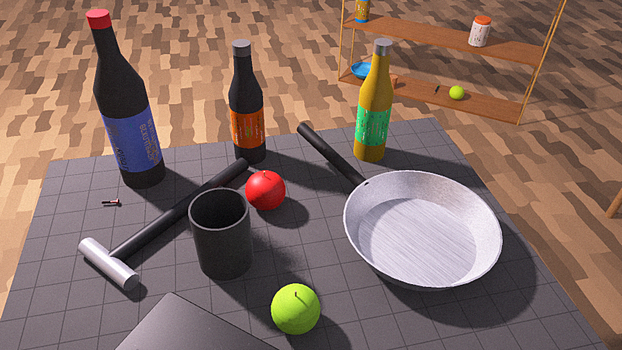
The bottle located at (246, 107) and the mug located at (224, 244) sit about 10.4 in from each other.
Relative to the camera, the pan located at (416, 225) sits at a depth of 29.5 in.
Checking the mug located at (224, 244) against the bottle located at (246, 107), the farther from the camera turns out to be the bottle.
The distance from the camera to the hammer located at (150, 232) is 27.6 in.
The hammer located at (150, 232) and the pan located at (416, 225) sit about 16.7 in from each other.
